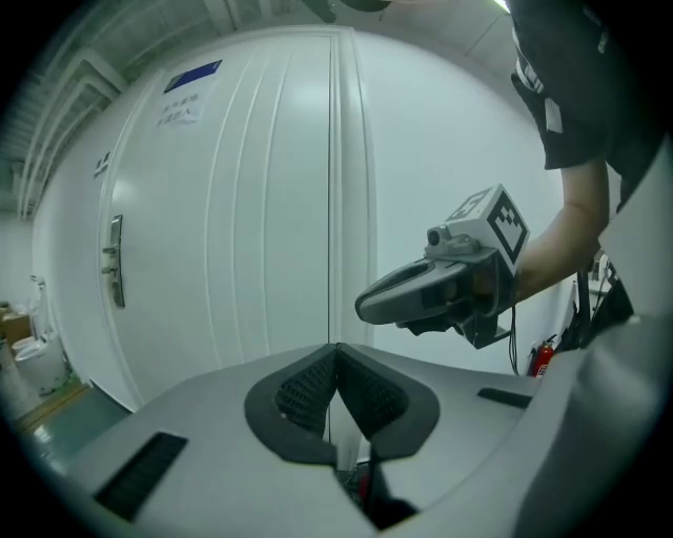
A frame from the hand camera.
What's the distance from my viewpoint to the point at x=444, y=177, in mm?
406 mm
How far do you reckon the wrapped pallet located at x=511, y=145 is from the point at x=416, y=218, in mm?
This photo doesn't show any wrapped pallet.
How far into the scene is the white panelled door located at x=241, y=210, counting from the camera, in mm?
360 mm
